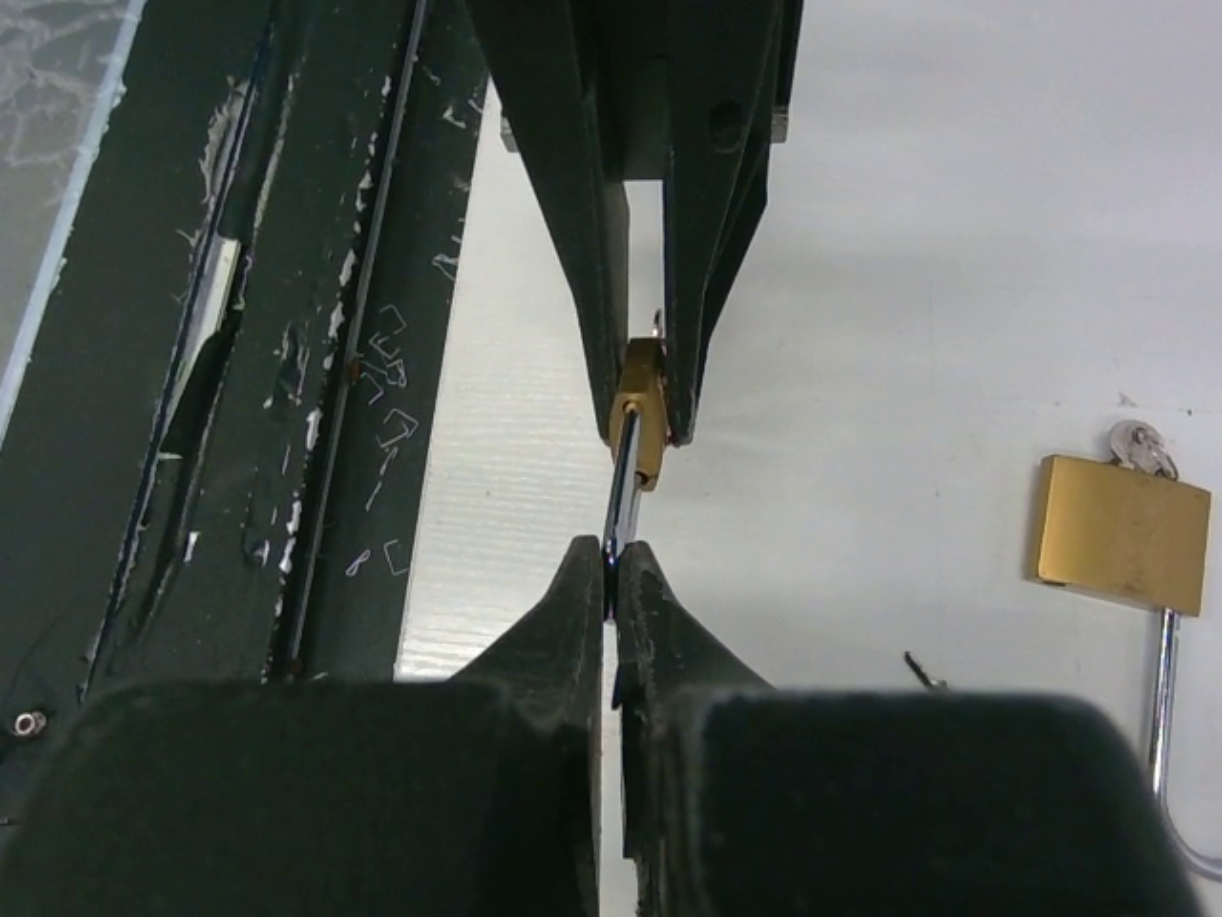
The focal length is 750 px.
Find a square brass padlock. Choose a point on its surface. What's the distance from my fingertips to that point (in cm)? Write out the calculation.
Where the fingertips would meet: pixel (614, 560), depth: about 14.9 cm
Square brass padlock: pixel (1121, 533), depth: about 25.3 cm
Forward = object depth - fingertip depth = 25.3 - 14.9 = 10.4 cm
Right of the fingertips: about 17.3 cm
Down from the fingertips: about 0.4 cm
Total distance = sqrt(forward^2 + right^2 + down^2) = sqrt(10.4^2 + 17.3^2 + 0.4^2) = 20.2 cm
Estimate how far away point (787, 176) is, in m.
0.315
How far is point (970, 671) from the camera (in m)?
0.258
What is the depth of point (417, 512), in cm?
29.4
